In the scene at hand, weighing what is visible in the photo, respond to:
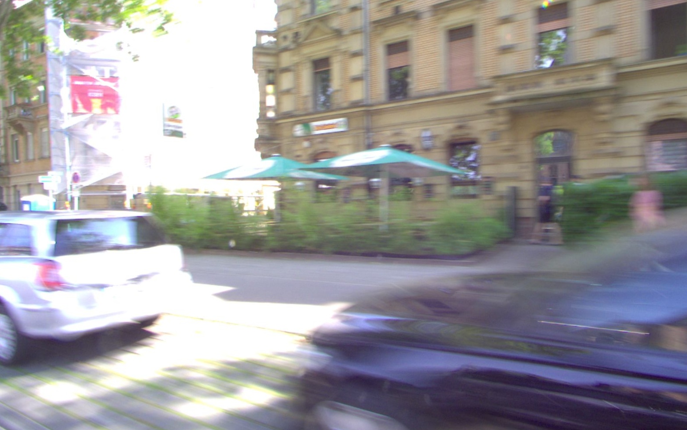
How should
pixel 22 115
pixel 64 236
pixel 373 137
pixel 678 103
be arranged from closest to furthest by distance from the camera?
pixel 64 236, pixel 678 103, pixel 373 137, pixel 22 115

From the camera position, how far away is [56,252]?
433cm

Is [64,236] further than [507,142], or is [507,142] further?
[507,142]

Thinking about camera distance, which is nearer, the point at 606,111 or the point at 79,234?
the point at 79,234

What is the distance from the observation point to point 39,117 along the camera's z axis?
104 ft

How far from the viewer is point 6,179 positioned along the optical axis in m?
34.6

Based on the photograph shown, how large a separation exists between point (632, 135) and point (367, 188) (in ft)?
29.7

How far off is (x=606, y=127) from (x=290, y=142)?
39.8 ft

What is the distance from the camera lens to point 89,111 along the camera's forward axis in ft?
86.0

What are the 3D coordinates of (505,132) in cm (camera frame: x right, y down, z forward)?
(533, -260, 1397)

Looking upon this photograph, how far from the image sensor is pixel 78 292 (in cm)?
429

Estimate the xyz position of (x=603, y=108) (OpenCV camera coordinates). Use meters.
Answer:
(7.32, -2.87, 11.83)

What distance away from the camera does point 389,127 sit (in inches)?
656

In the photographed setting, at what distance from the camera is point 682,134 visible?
11.9 metres

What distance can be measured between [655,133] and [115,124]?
88.2ft

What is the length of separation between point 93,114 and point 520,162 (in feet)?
79.0

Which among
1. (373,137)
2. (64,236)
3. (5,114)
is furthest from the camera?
(5,114)

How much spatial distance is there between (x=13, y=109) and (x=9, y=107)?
284 millimetres

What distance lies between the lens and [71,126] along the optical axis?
2594 centimetres

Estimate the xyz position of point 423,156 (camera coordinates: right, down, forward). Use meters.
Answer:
(3.01, -2.10, 15.95)

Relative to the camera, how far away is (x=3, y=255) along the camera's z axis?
182 inches

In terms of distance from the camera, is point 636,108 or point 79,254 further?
point 636,108

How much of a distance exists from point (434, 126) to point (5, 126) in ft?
114
